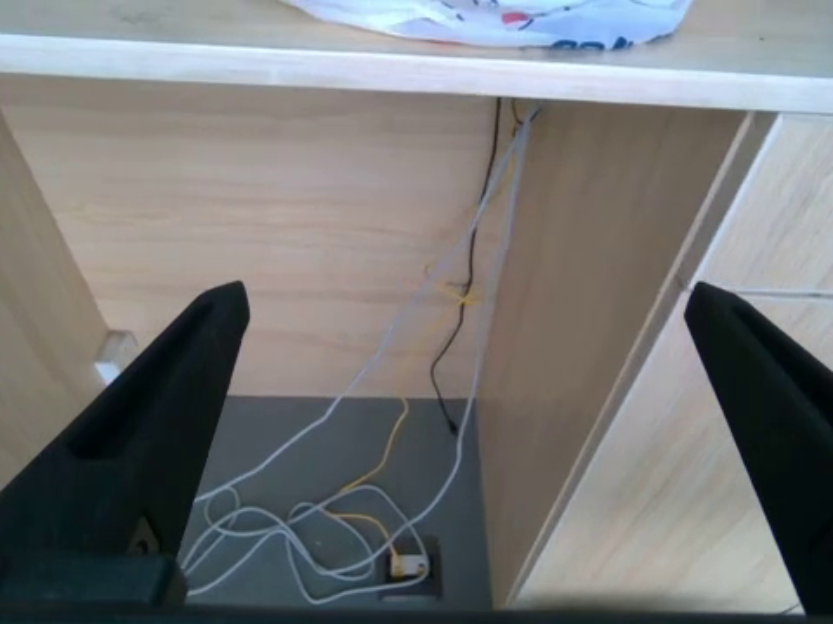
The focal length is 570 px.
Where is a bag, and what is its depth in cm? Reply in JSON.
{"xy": [471, 28], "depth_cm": 26.0}
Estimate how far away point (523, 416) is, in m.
0.738
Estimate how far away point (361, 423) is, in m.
1.084
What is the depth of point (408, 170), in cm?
76.8
